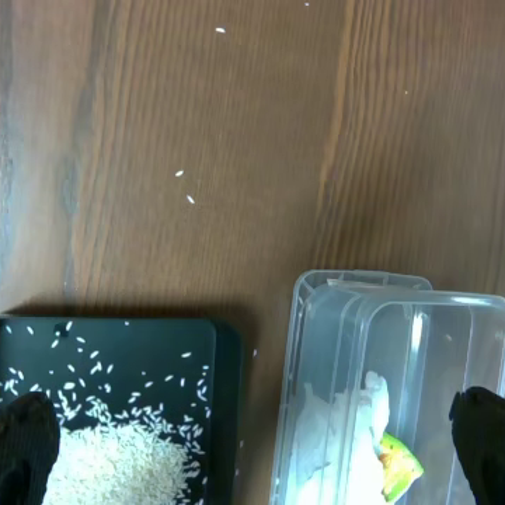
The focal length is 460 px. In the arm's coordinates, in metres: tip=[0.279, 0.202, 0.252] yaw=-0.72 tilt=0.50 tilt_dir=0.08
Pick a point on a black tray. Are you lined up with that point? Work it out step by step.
Black tray: at (140, 344)
Spot straight below the gripper: (125, 261)
Gap right in the image ≈ 0.011 m
Gap up in the image ≈ -0.064 m
Image right, in the arm's axes = (cos(yaw), sin(yaw)) = (cos(-0.72), sin(-0.72)) = (0.752, -0.659)
Image up, in the arm's axes = (-sin(yaw), cos(yaw)) = (0.659, 0.752)
Move = gap right × image right + gap up × image up = 0.011 × (0.752, -0.659) + (-0.064) × (0.659, 0.752) = (-0.034, -0.055) m
New position = tip + move = (0.279, 0.202) + (-0.034, -0.055) = (0.245, 0.147) m
Length of the move = √((-0.034)² + (-0.055)²) = 0.065 m
Lined up (within 0.02 m)? 0.065 ≥ 0.02, so no
